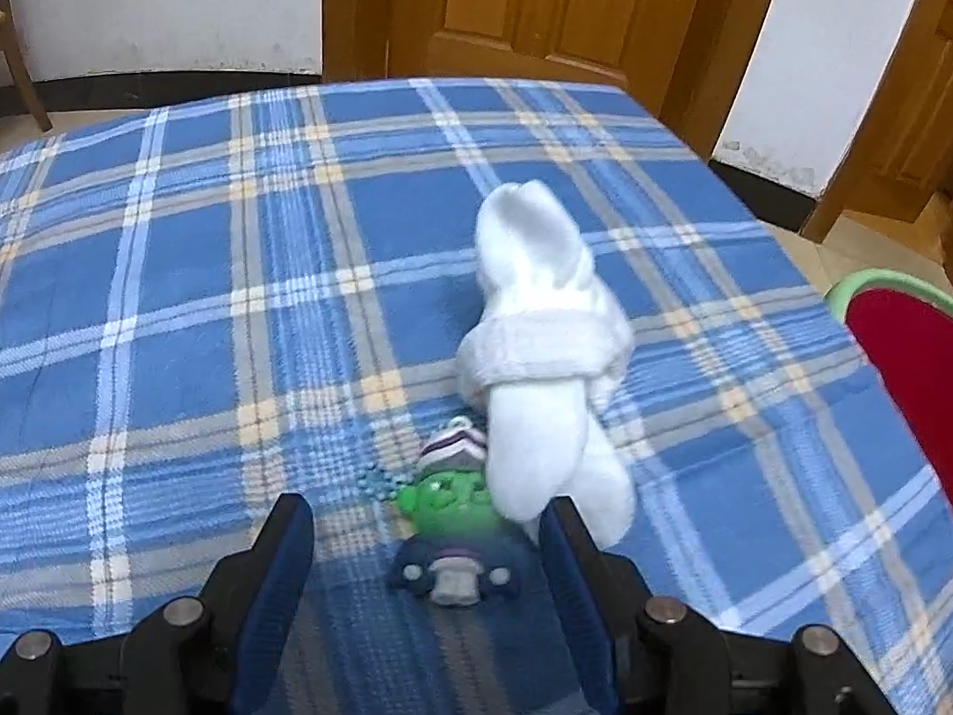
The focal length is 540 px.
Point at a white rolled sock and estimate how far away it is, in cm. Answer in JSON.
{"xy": [541, 349], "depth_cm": 12.4}
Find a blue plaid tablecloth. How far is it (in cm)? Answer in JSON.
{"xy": [176, 333], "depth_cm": 16.3}
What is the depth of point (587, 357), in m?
0.12
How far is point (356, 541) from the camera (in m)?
0.13
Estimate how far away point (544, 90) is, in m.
0.30
